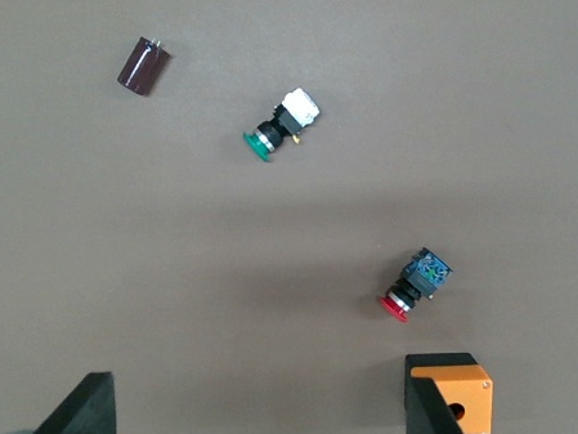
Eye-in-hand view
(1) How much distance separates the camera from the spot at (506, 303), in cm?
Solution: 56.0
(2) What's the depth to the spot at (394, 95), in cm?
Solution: 51.9
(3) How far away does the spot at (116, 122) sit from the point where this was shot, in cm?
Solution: 52.8
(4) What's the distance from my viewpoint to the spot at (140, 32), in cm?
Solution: 51.1
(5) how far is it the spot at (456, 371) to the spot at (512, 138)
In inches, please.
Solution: 10.1
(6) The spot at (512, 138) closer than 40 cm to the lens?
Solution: No
